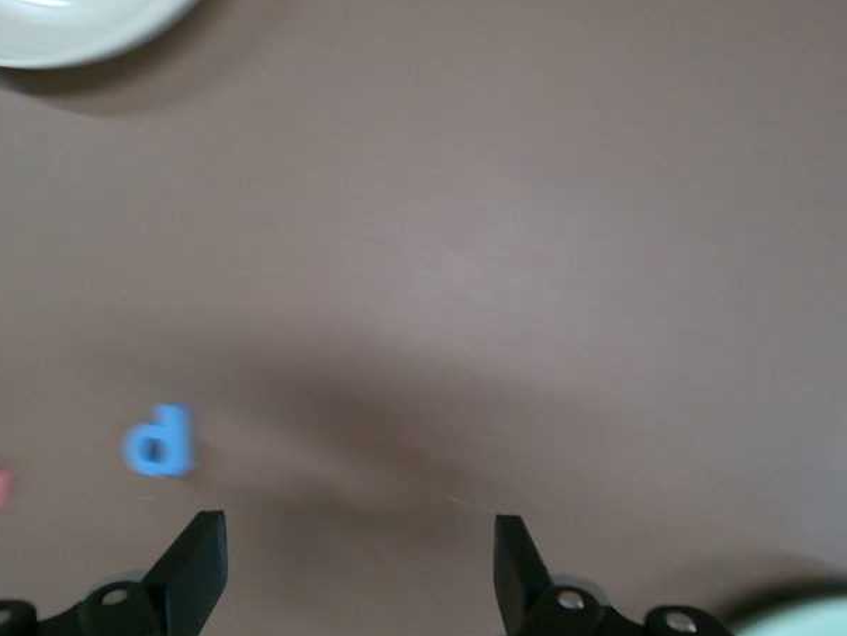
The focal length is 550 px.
Cutting the print down the middle and keeping only the right piece, would you still have most of the blue d-shaped letter?
Answer: no
If the wrist camera were remounted upside down, on which side of the gripper would the blue d-shaped letter show up in its photos, right or left?
Answer: right
